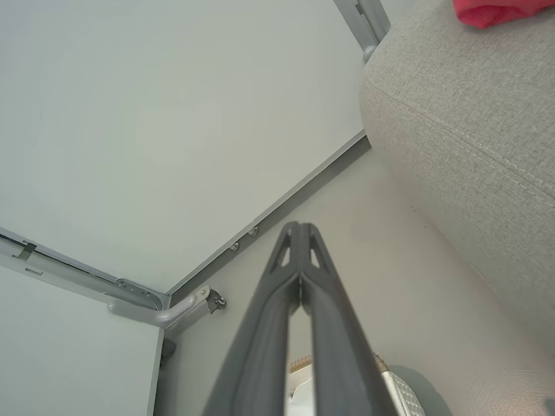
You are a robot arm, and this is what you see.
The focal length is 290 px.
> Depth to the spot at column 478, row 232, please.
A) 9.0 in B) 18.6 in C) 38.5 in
A
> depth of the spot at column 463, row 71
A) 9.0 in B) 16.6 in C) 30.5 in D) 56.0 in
A
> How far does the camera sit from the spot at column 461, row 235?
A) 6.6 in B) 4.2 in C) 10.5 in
C
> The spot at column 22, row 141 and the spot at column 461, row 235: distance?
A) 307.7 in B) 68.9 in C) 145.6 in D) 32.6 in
D
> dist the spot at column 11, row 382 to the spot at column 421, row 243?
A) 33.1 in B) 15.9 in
A
